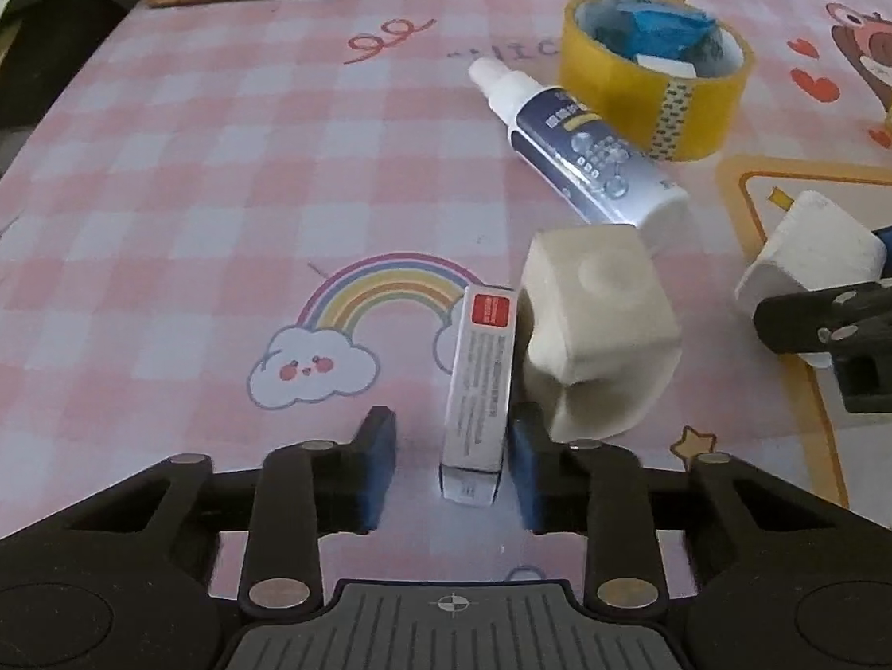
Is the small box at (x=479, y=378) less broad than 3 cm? Yes.
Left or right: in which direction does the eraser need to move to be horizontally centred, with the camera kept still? Left.
